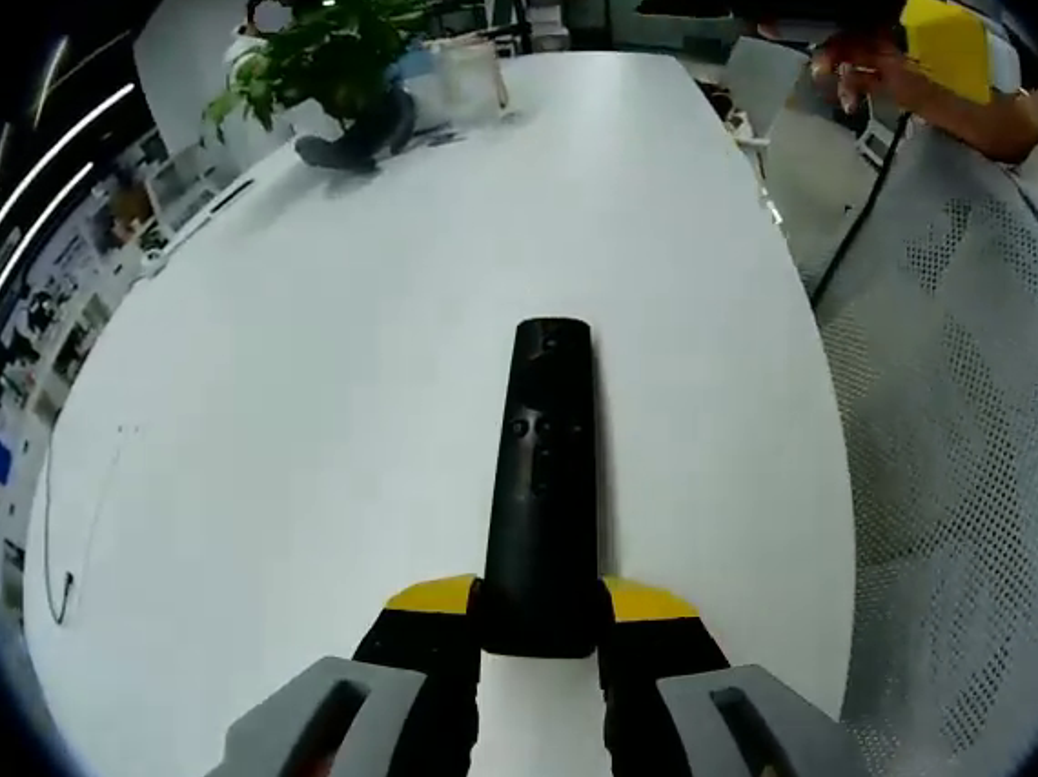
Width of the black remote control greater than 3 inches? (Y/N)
N

